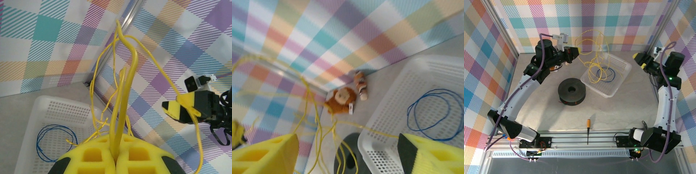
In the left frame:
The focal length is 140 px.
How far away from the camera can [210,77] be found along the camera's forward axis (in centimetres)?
38.2

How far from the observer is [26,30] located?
1.419 feet

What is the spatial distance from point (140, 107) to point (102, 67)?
0.32 meters

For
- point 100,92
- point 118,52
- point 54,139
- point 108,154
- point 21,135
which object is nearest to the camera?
point 108,154

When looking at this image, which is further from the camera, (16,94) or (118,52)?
(118,52)

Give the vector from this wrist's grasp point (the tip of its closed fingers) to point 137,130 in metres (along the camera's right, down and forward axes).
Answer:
(0.135, 0.214, 0.727)

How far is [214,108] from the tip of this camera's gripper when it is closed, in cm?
31.2

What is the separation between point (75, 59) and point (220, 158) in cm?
78.8

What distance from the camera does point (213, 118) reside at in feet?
1.03

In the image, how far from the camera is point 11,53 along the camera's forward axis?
1.477 feet

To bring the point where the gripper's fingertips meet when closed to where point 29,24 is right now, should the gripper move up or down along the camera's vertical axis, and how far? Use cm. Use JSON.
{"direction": "up", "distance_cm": 22.6}

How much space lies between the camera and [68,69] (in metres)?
0.70

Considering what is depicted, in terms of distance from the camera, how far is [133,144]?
7.4 centimetres

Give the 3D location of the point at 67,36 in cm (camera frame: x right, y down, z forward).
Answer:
(-18.3, -20.1, 55.4)

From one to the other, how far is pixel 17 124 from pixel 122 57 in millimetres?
573

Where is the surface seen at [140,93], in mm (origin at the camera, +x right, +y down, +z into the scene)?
(144, 32, 773)

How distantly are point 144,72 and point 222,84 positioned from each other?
33.6cm

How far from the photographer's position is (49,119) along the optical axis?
1.823ft

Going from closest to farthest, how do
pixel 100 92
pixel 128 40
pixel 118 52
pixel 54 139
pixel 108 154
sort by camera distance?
1. pixel 108 154
2. pixel 54 139
3. pixel 128 40
4. pixel 118 52
5. pixel 100 92

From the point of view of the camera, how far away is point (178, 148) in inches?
27.71

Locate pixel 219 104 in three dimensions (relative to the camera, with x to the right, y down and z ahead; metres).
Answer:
(0.257, 0.042, 0.342)

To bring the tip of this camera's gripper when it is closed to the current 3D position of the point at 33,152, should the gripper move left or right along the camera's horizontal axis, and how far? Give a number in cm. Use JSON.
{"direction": "left", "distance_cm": 25.9}

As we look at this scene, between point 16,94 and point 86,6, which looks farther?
point 16,94

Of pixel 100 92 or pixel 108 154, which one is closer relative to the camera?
pixel 108 154

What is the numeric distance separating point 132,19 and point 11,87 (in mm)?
619

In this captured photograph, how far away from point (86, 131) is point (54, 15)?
45.8 cm

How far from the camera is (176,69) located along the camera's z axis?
653 mm
